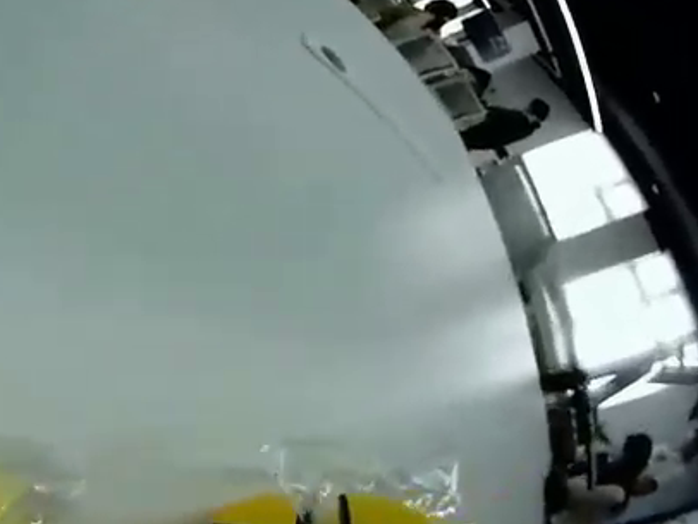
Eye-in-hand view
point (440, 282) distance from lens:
33.5 cm
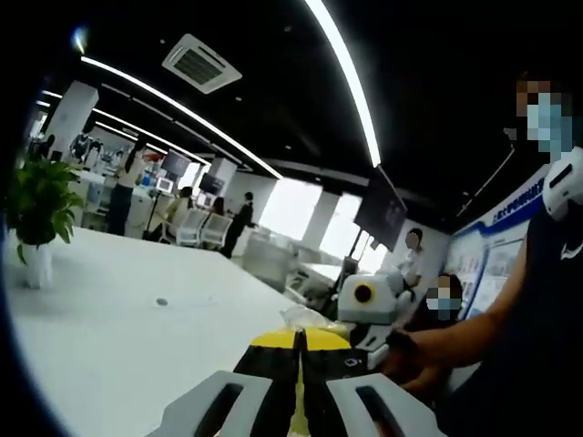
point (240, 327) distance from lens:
57.3 cm
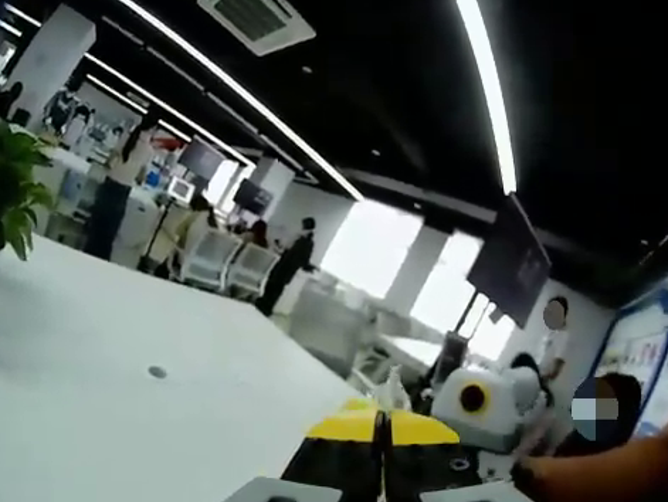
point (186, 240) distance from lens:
251.6 cm
